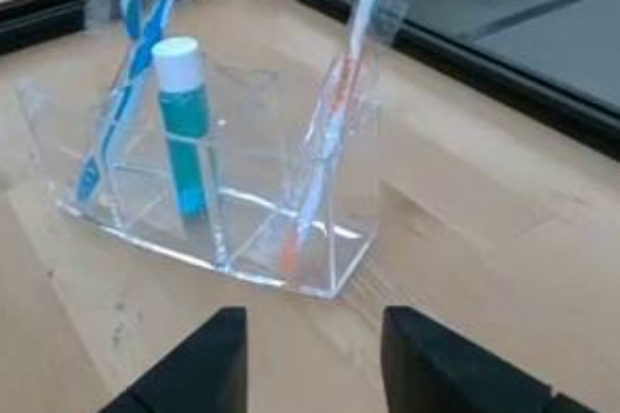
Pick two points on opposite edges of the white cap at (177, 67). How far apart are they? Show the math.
Real size ≈ 2.5 cm
Edge pixels: (173, 39), (182, 91)
Size in pixels = √((182 − 173)² + (91 − 39)²) = 53 px
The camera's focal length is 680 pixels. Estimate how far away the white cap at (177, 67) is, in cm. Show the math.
Depth = focal length × real size ÷ size in pixels = 680 × 2.5 ÷ 53 = 32.1 cm
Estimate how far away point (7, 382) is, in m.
0.302
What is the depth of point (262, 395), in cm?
28.3
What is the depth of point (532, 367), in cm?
27.9
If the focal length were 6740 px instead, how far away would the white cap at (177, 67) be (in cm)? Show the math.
Depth = focal length × real size ÷ size in pixels = 6740 × 2.5 ÷ 53 = 317.9 cm
